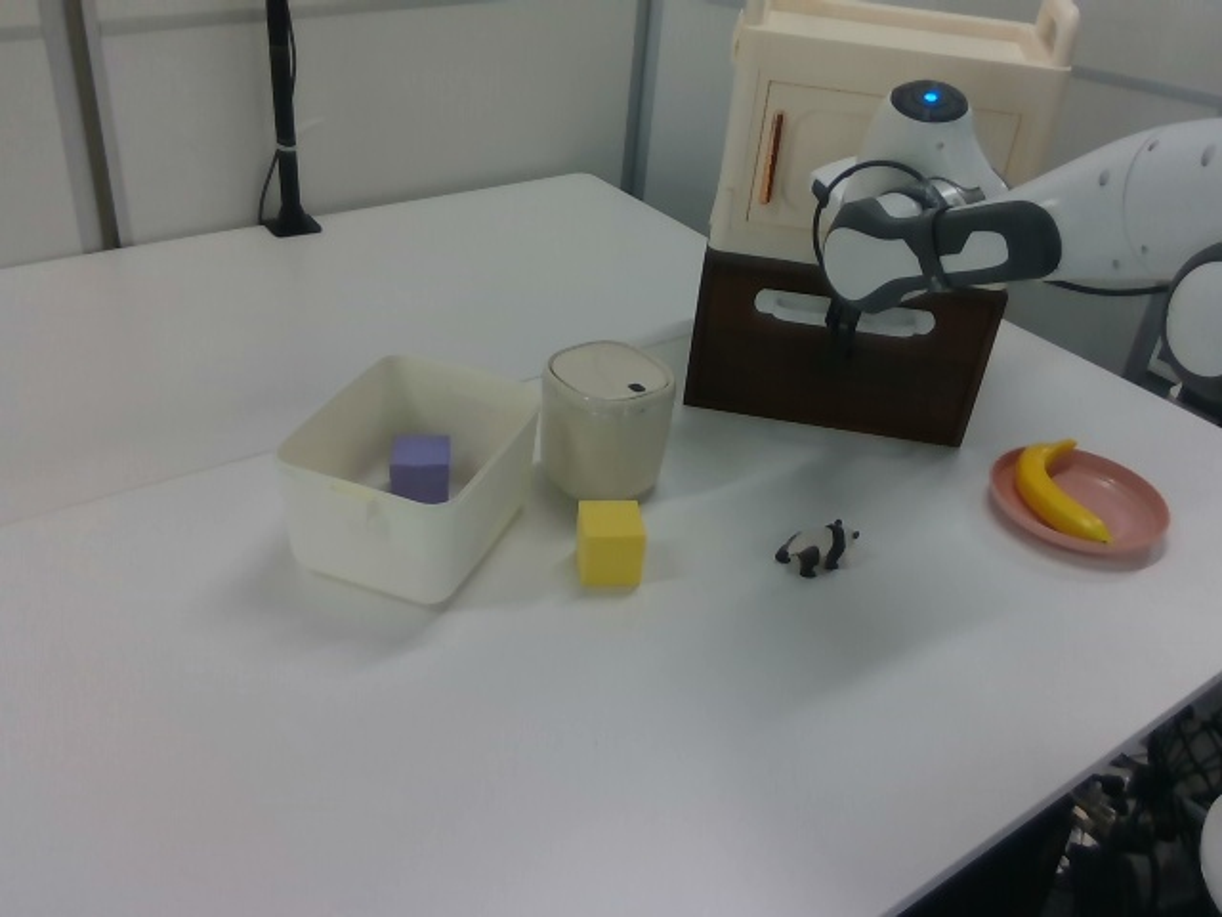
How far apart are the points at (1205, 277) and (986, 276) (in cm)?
23.0
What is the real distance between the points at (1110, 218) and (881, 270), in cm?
21.1
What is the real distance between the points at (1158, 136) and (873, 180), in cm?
31.5
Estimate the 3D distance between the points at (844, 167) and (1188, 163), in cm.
46.6
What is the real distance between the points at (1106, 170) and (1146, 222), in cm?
5.6
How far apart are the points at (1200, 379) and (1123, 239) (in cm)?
16.1
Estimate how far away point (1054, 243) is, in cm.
85.1
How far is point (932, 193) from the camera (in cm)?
102.0
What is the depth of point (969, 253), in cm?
90.6
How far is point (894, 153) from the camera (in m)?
1.051
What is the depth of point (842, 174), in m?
1.184
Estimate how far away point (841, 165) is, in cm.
119.7
